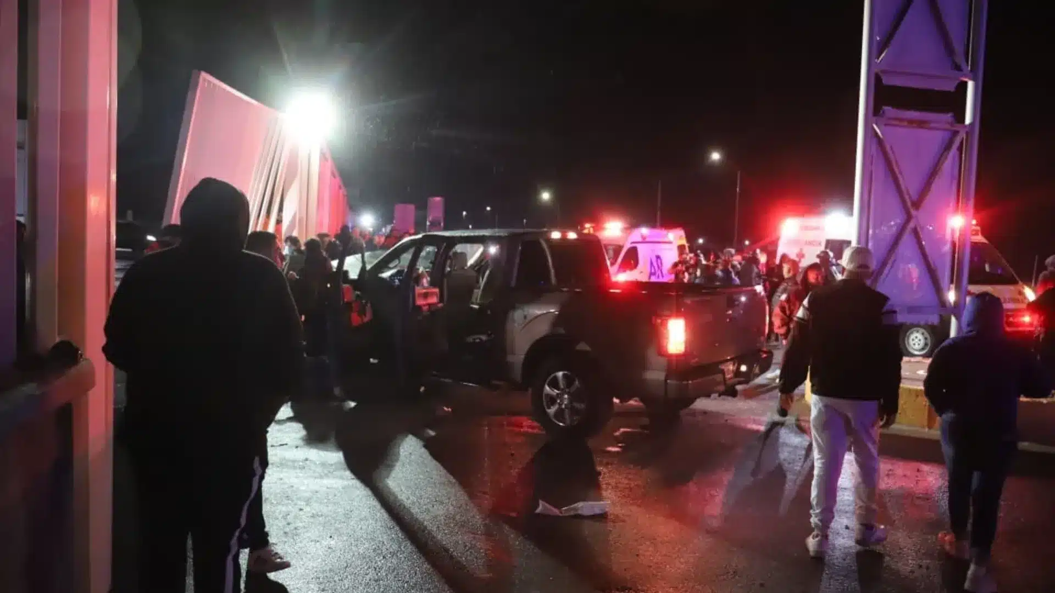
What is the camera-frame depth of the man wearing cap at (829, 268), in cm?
914.1
